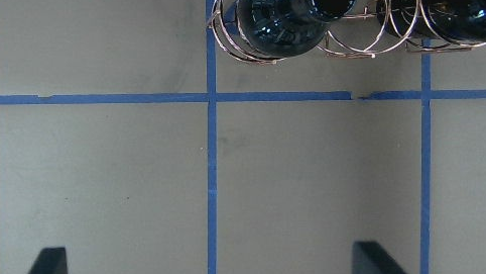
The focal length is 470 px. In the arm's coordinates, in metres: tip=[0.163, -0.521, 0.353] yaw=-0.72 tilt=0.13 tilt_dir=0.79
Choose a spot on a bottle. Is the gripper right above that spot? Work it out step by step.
Bottle: pixel (286, 6)
Where the gripper would land: (182, 147)
Offset right in the image ≈ 0.068 m
Offset up in the image ≈ 0.115 m
Image right, in the arm's axes = (cos(yaw), sin(yaw)) = (cos(-0.72), sin(-0.72)) = (0.752, -0.659)
Image up, in the arm's axes = (-sin(yaw), cos(yaw)) = (0.659, 0.752)
Move = offset right × image right + offset up × image up = 0.068 × (0.752, -0.659) + 0.115 × (0.659, 0.752) = (0.127, 0.042) m
Target = tip + move = (0.163, -0.521) + (0.127, 0.042) = (0.290, -0.479) m
Distance to move = √(0.127² + 0.042²) = 0.134 m
Lined up (within 0.02 m)? 0.134 ≥ 0.02, so no
